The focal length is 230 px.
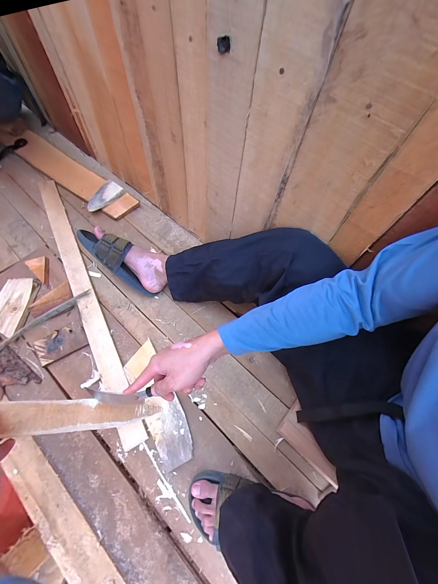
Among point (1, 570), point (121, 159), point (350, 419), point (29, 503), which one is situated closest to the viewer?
point (1, 570)

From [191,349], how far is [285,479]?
41.4 centimetres

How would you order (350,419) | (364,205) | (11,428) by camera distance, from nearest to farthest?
(11,428)
(364,205)
(350,419)

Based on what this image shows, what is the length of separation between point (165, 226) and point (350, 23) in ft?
2.23

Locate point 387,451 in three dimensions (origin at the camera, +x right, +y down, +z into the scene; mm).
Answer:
(239, 226, 327)

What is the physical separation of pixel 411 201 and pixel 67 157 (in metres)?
1.22

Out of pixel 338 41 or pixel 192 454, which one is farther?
pixel 192 454

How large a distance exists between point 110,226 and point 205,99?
555 millimetres

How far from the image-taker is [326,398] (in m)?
0.44

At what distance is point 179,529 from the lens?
1.517 ft

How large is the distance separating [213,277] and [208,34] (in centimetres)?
41.1

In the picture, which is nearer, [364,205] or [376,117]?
[376,117]

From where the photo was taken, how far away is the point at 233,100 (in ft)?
1.29

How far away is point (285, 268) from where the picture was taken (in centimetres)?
41.3

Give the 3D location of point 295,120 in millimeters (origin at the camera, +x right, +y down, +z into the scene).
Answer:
(112, -252, 338)

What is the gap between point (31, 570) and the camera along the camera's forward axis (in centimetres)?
40.7

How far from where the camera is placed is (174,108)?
0.51 m

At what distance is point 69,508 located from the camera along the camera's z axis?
0.47 meters

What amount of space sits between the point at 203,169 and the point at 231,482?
0.69 metres

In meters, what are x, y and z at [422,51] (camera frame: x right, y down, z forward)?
(0.194, -0.229, 0.219)

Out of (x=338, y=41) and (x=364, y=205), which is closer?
(x=338, y=41)

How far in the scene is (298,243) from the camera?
1.388ft

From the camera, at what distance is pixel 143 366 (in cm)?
57.6
